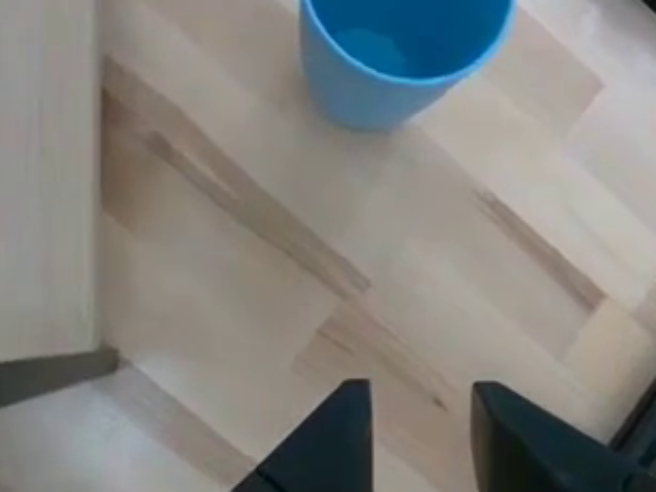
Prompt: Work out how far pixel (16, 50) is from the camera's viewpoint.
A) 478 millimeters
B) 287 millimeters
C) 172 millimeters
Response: B) 287 millimeters

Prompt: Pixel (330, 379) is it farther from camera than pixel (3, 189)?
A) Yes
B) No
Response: A) Yes

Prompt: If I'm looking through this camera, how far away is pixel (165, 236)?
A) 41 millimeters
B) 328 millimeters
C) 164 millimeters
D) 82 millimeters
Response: B) 328 millimeters

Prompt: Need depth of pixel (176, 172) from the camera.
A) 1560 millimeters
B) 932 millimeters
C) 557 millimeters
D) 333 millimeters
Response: D) 333 millimeters

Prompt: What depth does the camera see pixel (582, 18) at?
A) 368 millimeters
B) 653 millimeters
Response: A) 368 millimeters

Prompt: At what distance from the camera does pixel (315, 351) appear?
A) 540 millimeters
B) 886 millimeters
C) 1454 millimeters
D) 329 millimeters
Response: D) 329 millimeters

